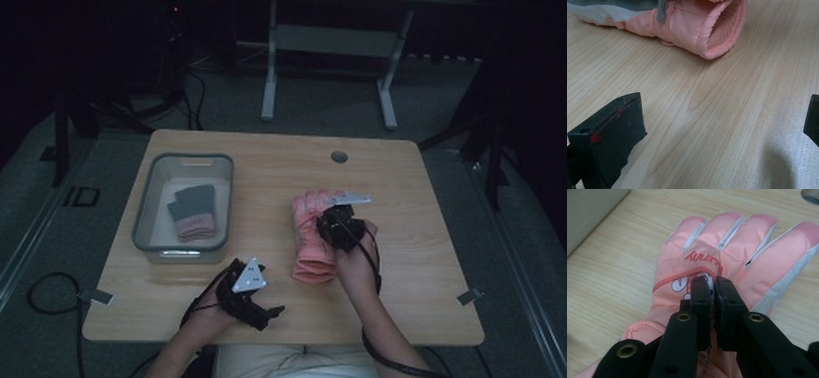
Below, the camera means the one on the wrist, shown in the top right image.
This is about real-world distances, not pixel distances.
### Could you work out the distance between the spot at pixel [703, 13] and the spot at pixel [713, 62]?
Roughly 43 mm.

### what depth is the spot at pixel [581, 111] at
Roughly 135 mm.

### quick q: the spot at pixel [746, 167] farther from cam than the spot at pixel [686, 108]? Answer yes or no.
No.

